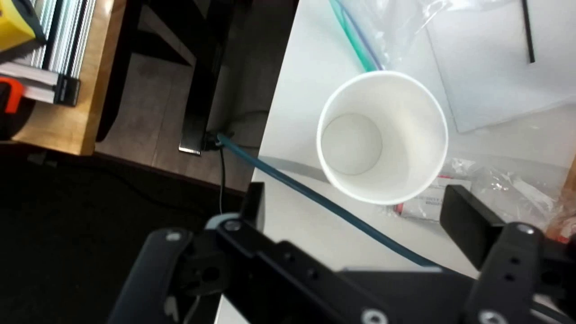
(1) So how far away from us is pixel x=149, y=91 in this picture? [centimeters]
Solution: 118.0 centimeters
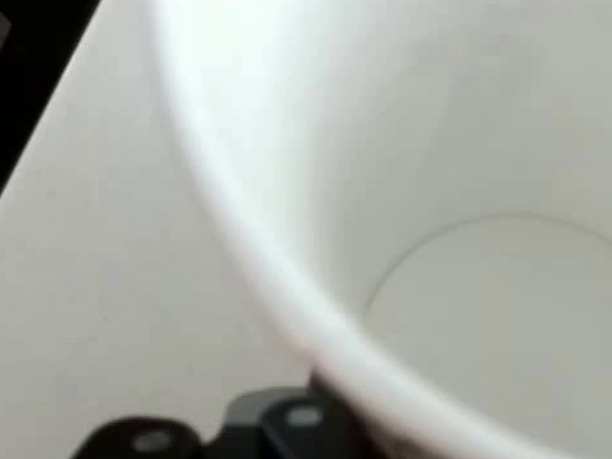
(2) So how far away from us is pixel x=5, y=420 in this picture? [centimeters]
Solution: 21.9 centimeters
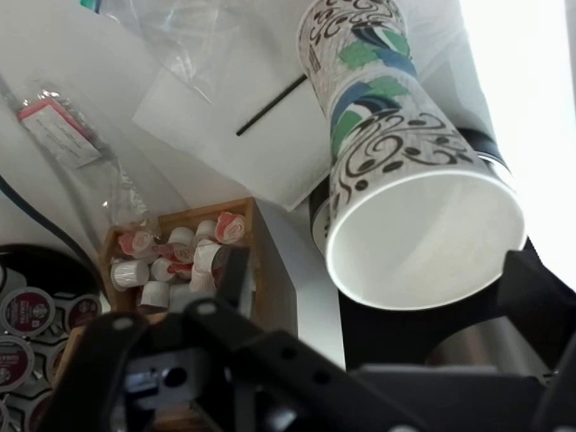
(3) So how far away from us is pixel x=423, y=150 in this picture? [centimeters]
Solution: 19.4 centimeters
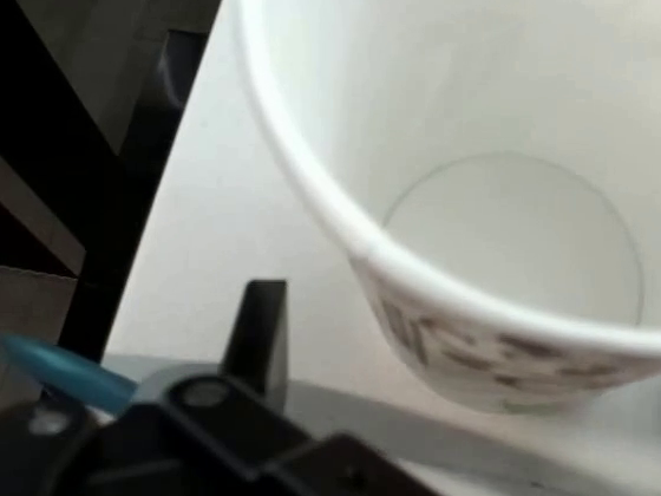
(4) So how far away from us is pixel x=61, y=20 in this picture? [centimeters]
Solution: 127.8 centimeters
